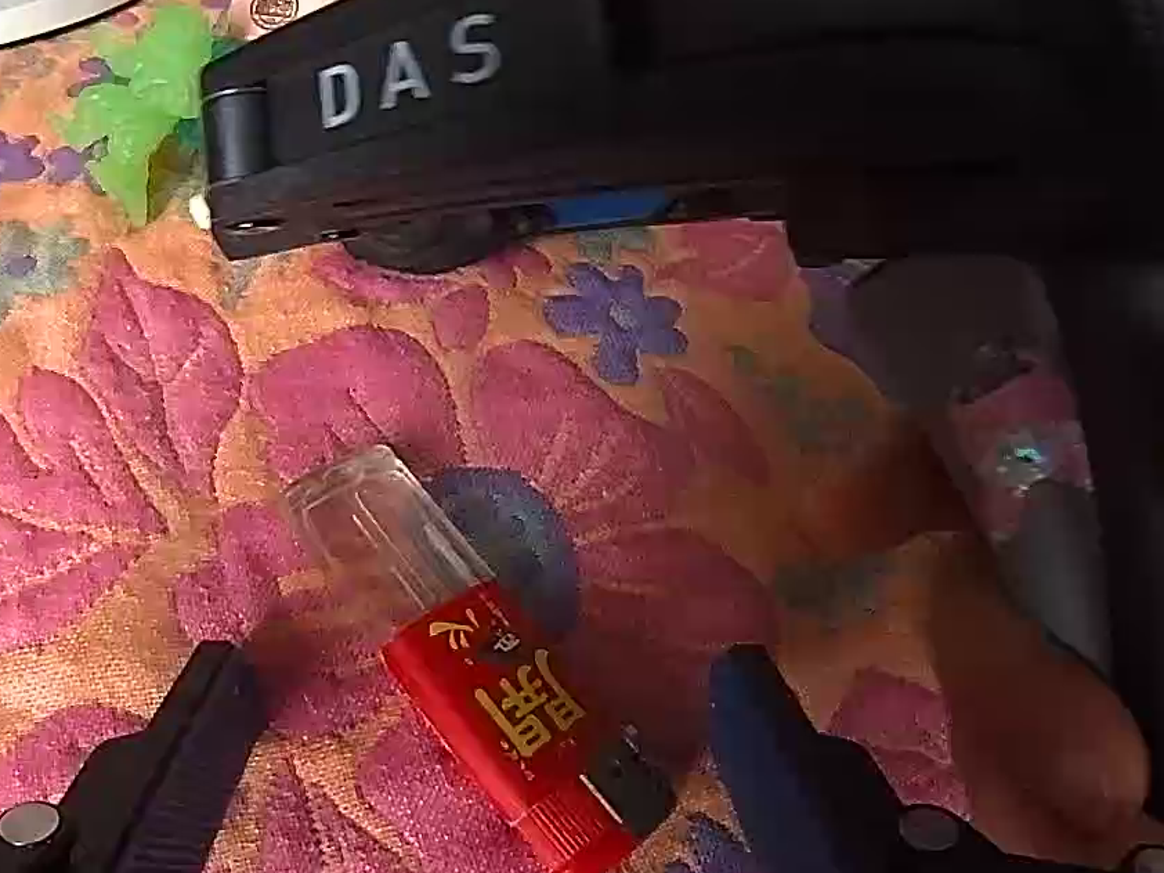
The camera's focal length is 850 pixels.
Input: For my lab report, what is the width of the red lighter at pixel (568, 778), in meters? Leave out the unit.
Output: 0.021
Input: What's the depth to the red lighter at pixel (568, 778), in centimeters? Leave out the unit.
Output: 11.1
